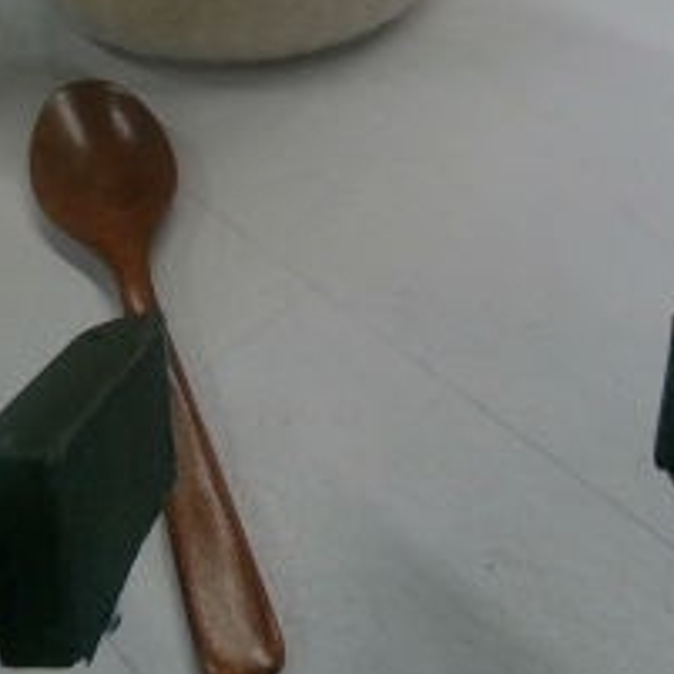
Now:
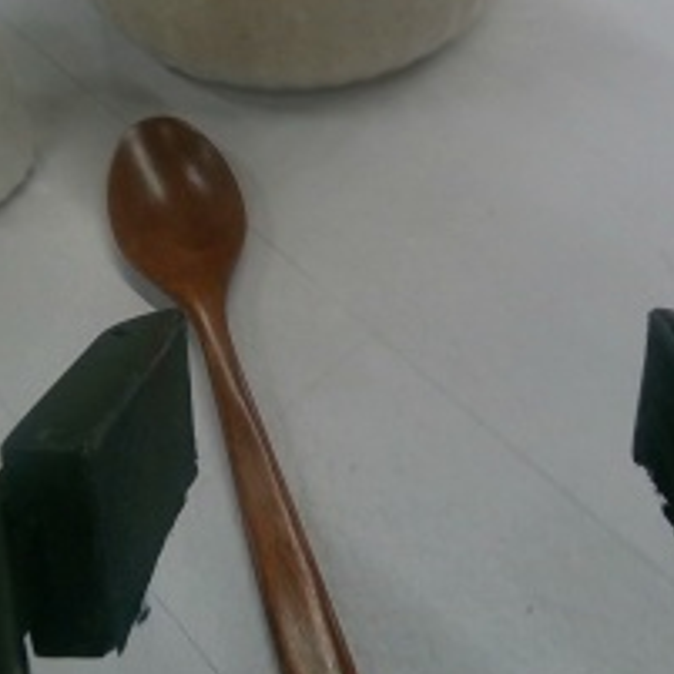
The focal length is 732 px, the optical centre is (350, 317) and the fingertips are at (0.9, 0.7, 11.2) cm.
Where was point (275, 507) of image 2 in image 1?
[193, 459]
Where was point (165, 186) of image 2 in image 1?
[93, 149]
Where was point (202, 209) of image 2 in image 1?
[132, 170]
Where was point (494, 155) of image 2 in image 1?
[445, 122]
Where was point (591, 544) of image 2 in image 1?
[560, 495]
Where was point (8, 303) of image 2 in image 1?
out of view
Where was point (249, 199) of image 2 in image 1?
[183, 162]
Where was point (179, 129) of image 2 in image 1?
[109, 91]
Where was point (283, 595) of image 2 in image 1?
[198, 554]
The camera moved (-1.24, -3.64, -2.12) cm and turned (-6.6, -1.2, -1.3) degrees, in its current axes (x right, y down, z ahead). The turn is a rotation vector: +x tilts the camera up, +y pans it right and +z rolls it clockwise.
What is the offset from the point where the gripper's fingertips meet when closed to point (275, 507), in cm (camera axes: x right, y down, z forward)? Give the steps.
In image 1: (193, 459)
Lens distortion: small
With the camera's turn undone = (193, 459) rotated by (6.6, 1.2, 1.3) degrees = (209, 369)
Parallax in y = 369 - 507 = -138 px
Pixels from centre = 369 - 317 = 52 px
Depth = (focal length × move down - pixels from centre × move ahead) / parallax = (732 × (-3.64) - 52 × (-2.12)) / (-138) = (-2664.48 - (-110.24)) / (-138) = -2554.24 / (-138) = 18.5 cm
Right of the camera = (x - centre x) × depth / focal length = (275 - 350) × 18.5 / 732 = -1.9 cm
Down from the camera = (y - centre y) × depth / focal length = (507 - 317) × 18.5 / 732 = 4.8 cm
From the fingertips = (right, down, depth) - fingertips = (-1.9, 4.8, 18.5) - (0.9, 0.7, 11.2) = (-2.8, 4.1, 7.3) cm
Between the fingers? no
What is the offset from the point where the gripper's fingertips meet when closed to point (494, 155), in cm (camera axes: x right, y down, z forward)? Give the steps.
In image 1: (445, 122)
Lens distortion: small
With the camera's turn undone = (445, 122) rotated by (6.6, 1.2, 1.3) degrees = (470, 30)
Parallax in y = 30 - 155 = -125 px
Pixels from centre = 30 - 317 = -287 px
Depth = (focal length × move down - pixels from centre × move ahead) / parallax = (732 × (-3.64) - (-287) × (-2.12)) / (-125) = (-2664.48 - 608.44) / (-125) = -3272.92 / (-125) = 26.2 cm
Right of the camera = (x - centre x) × depth / focal length = (494 - 350) × 26.2 / 732 = 5.2 cm
Down from the camera = (y - centre y) × depth / focal length = (155 - 317) × 26.2 / 732 = -5.8 cm
From the fingertips = (right, down, depth) - fingertips = (5.2, -5.8, 26.2) - (0.9, 0.7, 11.2) = (4.3, -6.5, 15.0) cm
Between the fingers? no
